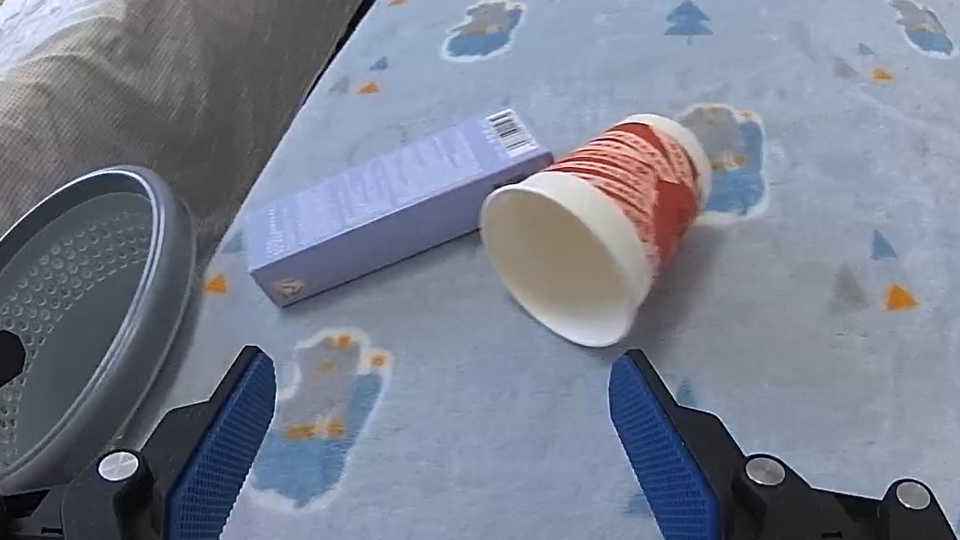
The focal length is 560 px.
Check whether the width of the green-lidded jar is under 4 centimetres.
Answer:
not in view
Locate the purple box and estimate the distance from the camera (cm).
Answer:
(x=398, y=212), 25.2 centimetres
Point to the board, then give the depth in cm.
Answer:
can't see any board
